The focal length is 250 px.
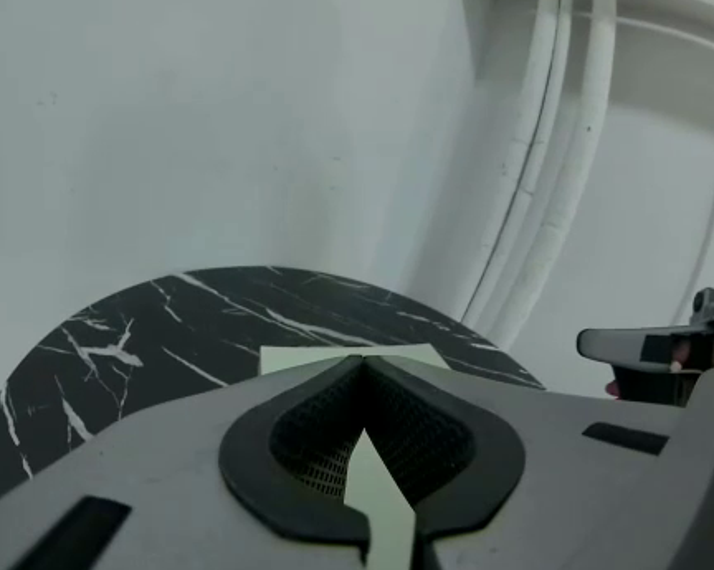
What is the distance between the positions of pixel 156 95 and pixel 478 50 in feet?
3.782

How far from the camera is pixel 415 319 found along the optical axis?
0.550m

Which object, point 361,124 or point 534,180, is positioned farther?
point 534,180

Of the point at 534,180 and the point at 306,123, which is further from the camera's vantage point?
the point at 534,180

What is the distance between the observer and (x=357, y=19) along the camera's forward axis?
0.363 metres

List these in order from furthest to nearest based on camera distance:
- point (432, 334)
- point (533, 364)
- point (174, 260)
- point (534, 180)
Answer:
1. point (533, 364)
2. point (534, 180)
3. point (432, 334)
4. point (174, 260)

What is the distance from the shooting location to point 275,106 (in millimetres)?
386

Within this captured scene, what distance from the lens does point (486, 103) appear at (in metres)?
0.774

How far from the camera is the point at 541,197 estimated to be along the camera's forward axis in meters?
0.612

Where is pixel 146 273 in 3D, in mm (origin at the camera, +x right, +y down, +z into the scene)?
(-388, -6, 382)

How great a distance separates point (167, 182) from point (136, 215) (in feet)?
0.257

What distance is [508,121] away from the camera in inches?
29.05

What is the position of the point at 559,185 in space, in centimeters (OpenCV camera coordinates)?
(57.0, -25.2, 54.6)

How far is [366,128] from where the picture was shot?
0.554m

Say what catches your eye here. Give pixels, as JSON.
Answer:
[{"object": "sheet", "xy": [295, 359]}]

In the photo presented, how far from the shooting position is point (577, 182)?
0.515 meters

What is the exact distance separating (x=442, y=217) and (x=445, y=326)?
604mm

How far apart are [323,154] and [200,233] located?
0.318 metres
